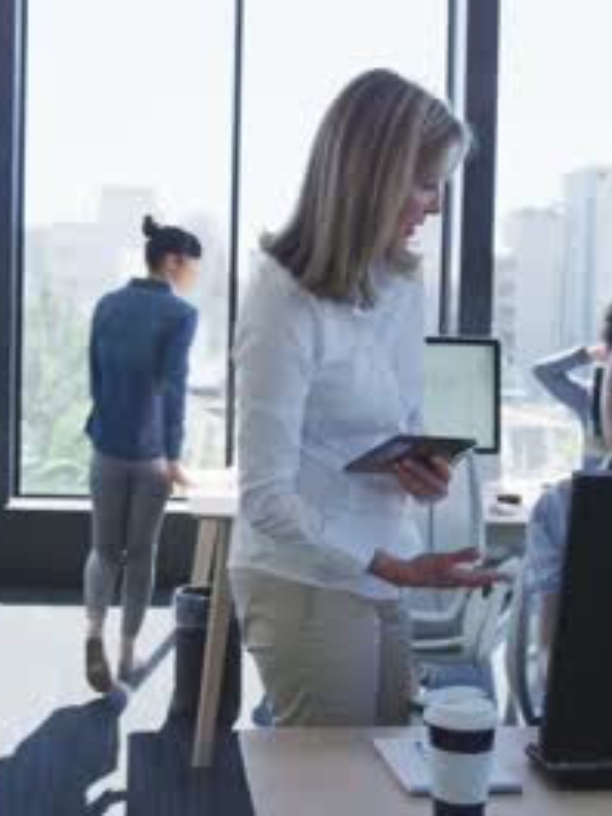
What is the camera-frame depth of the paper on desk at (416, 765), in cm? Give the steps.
Opposite edges: (377, 754), (522, 789)
True size across the view: about 16.8 cm
Size in pixels = sqrt((522 - 377)^2 + (789 - 754)^2) = 149 px
Focal length: about 1370 px
Distance = focal length * true size / size in pixels = 1370 * 16.8 / 149 = 154.5 cm
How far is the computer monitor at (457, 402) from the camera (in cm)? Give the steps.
Opposite edges: (479, 337), (478, 454)
True size across the view: about 34.7 cm
Size in pixels = sqrt((479 - 478)^2 + (454 - 337)^2) = 117 px
Distance = focal length * true size / size in pixels = 1370 * 34.7 / 117 = 406.3 cm
